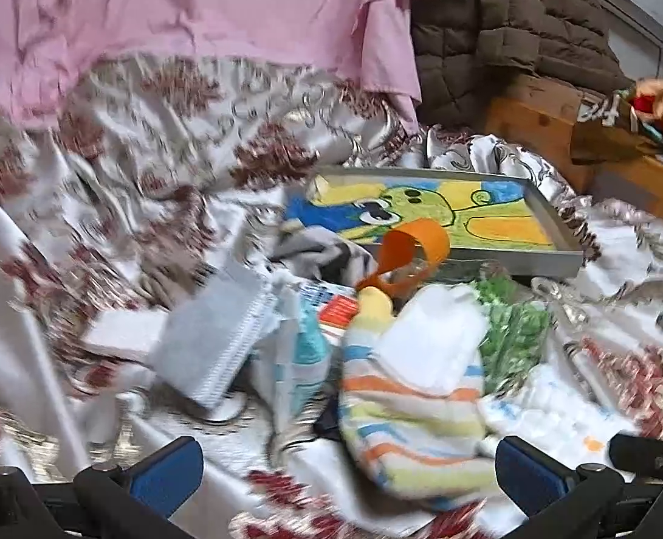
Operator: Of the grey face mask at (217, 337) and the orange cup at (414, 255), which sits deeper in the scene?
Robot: orange cup
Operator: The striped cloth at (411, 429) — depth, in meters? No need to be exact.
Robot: 0.28
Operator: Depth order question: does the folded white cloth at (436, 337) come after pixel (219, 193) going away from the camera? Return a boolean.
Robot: False
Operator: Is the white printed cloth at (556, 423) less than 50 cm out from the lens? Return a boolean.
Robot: True
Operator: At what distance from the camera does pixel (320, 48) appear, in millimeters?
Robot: 1129
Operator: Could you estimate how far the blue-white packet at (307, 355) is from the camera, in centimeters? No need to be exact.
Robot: 27
